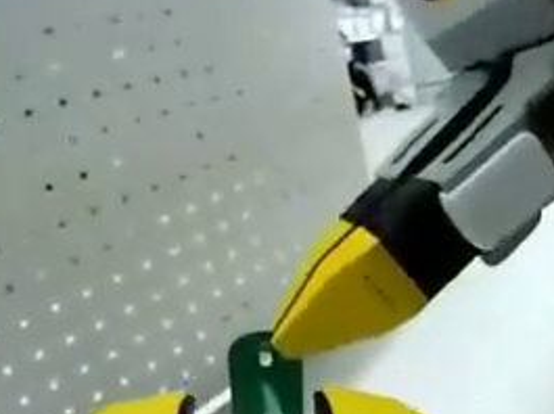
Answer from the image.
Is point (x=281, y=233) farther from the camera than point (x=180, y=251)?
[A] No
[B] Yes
[B]
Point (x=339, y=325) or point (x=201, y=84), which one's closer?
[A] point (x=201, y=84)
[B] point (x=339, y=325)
[B]
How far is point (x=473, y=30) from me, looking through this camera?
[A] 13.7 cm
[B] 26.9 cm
[A]
